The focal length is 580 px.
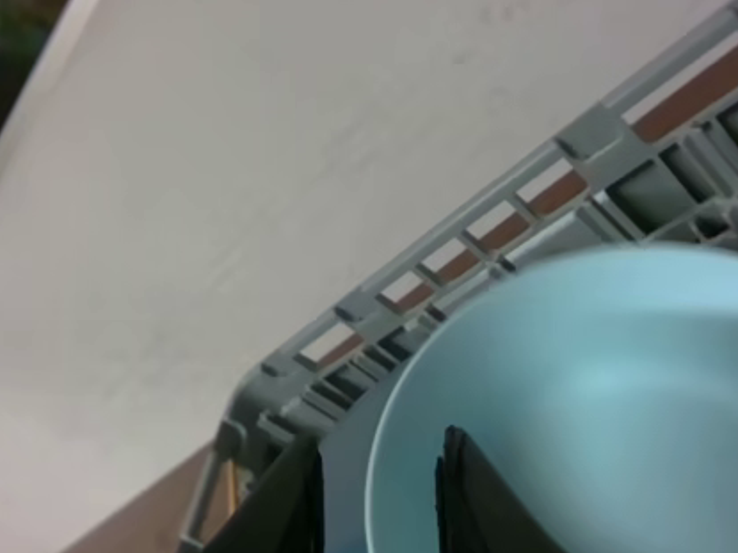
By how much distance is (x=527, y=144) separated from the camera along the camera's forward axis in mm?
452

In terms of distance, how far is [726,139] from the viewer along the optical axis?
0.292 metres

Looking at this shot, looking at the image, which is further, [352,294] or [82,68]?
[82,68]

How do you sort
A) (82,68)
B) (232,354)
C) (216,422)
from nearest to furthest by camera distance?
(82,68) < (232,354) < (216,422)

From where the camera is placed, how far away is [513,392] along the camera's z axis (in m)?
0.148

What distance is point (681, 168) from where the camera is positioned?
0.306 meters

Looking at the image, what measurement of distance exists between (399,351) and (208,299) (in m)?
0.253

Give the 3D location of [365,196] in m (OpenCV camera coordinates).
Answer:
(-0.003, -0.069, 0.496)

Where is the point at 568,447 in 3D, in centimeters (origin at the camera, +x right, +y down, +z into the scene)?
(5.1, 4.4, 14.9)

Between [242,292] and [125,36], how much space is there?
0.253 meters

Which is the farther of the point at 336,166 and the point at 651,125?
the point at 336,166

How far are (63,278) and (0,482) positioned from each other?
47.5 centimetres

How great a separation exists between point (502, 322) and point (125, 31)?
0.413m

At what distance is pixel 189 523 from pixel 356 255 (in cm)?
26.1

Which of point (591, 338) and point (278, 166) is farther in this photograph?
point (278, 166)

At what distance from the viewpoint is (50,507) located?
2.934 feet

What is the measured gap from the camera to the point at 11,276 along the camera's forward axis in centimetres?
60.2

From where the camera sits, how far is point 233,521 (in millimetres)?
65

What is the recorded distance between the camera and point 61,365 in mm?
680

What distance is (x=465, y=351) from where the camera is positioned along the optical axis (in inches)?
5.60

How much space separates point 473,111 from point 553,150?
145mm

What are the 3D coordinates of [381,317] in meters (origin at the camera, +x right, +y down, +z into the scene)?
(0.009, 0.029, 0.405)

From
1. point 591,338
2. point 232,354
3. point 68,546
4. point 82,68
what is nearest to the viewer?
point 591,338
